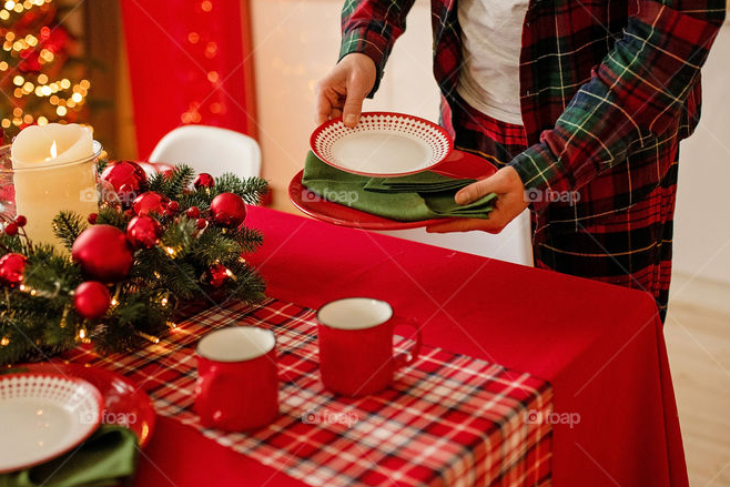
The white pillar candle measures 0.10 meters across.
The real-world length of the white pillar candle comes to approximately 0.15 meters.
The camera sees the place setting near <387, 175> at a depth of 1.80 meters.
Of the two, the white plate with red rim near <4, 424> and the white pillar candle, the farther is the white pillar candle.
Tip to tip, the place setting near <387, 175> measures about 0.25 meters.
